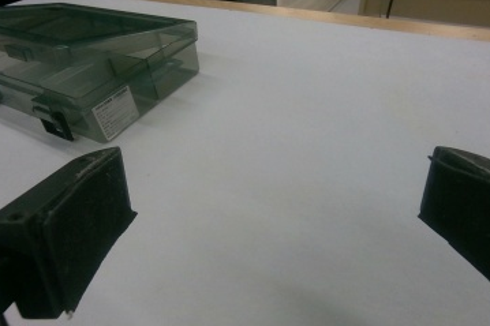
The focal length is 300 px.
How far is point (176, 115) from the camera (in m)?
0.254
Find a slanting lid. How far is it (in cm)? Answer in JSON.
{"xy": [48, 23], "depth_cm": 31.9}
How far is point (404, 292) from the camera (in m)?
0.136
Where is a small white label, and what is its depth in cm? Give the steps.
Position in the image: (116, 112)
Edge pixels: (100, 124), (133, 102)
Apparent span = sqrt((133 - 100)^2 + (124 - 102)^2) = 40 px
Real span ≈ 3.2 cm
Depth = focal length * real span / apparent span = 300 * 3.2 / 40 = 24.0 cm
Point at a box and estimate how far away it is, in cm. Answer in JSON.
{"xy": [82, 64], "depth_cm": 24.2}
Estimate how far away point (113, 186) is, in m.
0.081
